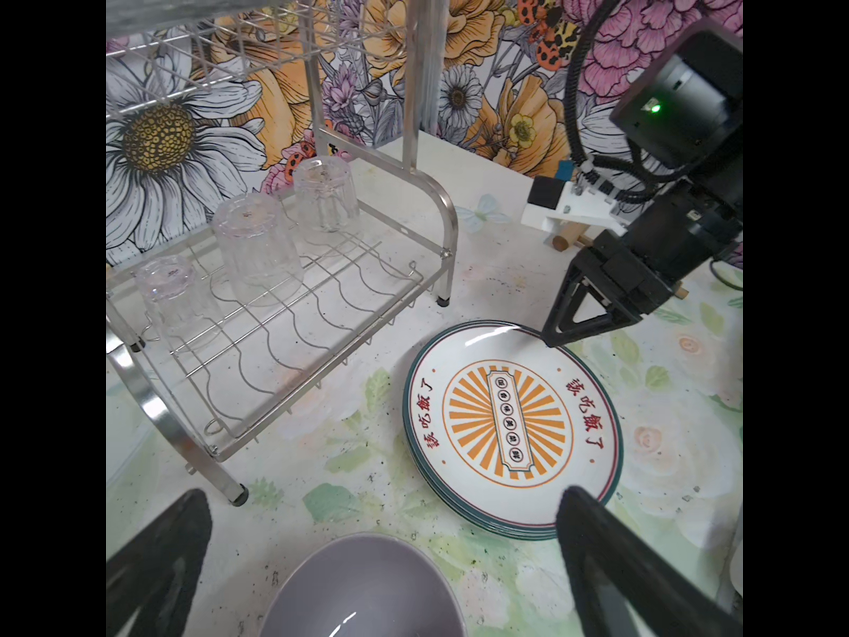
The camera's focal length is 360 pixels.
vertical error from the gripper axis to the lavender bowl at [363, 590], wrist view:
17.7 cm down.
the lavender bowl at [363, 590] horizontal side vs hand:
Left.
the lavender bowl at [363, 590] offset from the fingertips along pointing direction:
7.3 cm.
